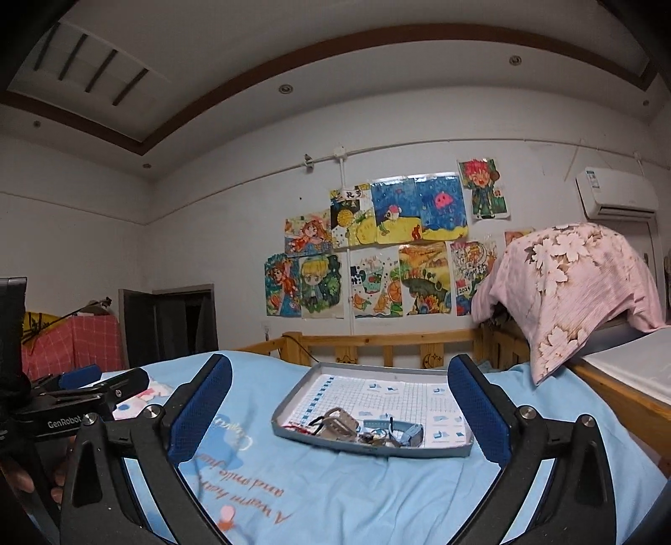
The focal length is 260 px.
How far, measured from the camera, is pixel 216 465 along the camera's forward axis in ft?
0.932

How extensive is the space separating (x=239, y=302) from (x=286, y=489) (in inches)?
58.86

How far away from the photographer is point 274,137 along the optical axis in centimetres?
161.0

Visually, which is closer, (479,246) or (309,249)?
(479,246)

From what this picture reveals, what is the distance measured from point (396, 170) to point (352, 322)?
0.873 meters

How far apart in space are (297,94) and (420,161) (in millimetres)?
965

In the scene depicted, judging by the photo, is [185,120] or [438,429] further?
[185,120]

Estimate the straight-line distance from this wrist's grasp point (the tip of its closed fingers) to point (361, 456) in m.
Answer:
0.313

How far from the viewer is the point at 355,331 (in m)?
1.352

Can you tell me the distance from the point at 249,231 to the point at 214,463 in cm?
152.0

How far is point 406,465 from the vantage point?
28.9 centimetres

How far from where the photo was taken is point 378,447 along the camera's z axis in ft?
1.078

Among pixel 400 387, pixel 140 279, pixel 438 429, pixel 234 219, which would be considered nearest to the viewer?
pixel 438 429

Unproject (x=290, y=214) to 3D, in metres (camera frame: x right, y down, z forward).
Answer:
(-0.288, -0.417, 1.519)

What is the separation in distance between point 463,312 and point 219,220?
1.712 metres

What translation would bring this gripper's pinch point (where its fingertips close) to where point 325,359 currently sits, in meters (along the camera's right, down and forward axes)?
(-0.067, 0.376, 1.231)

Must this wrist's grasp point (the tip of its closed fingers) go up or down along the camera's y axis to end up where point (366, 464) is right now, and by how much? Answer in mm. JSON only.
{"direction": "down", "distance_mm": 232}

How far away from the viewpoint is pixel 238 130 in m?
1.687

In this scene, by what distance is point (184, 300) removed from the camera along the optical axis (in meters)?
1.902

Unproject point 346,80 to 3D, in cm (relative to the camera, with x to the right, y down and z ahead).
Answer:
(5.4, -131.5, 129.4)

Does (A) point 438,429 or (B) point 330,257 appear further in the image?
(B) point 330,257

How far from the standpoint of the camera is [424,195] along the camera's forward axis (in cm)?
126.3

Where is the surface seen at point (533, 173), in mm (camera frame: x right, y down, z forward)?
(1103, -619, 1048)

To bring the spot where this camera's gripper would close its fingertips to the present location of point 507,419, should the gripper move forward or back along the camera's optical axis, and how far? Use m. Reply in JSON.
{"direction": "back", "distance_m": 0.067}

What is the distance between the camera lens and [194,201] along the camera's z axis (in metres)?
1.851

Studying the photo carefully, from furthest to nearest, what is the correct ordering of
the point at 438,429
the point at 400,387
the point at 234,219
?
1. the point at 234,219
2. the point at 400,387
3. the point at 438,429

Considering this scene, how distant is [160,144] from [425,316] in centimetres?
245.7
